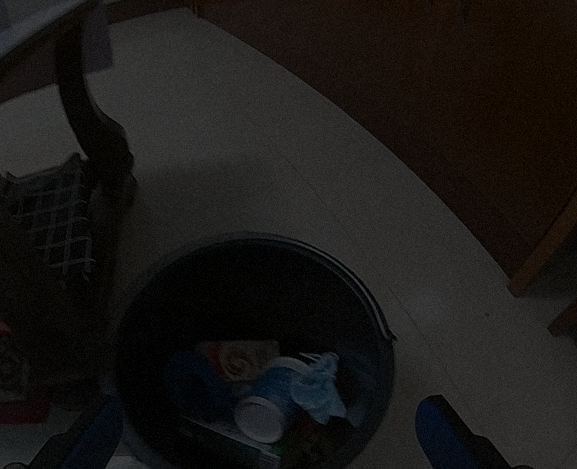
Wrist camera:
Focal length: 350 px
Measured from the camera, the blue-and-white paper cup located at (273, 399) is thirty-two centimetres away.
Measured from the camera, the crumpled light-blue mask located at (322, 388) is thirty-four centimetres away.
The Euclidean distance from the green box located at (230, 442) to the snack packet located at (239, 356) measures eleven centimetres.
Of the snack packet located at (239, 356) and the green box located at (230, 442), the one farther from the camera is the snack packet.
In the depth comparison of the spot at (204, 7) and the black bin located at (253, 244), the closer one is the black bin located at (253, 244).
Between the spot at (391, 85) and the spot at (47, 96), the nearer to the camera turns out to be the spot at (391, 85).
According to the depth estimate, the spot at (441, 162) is seventy-four centimetres from the camera.
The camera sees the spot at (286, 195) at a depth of seventy-five centimetres.
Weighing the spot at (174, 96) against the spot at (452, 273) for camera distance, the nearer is the spot at (452, 273).
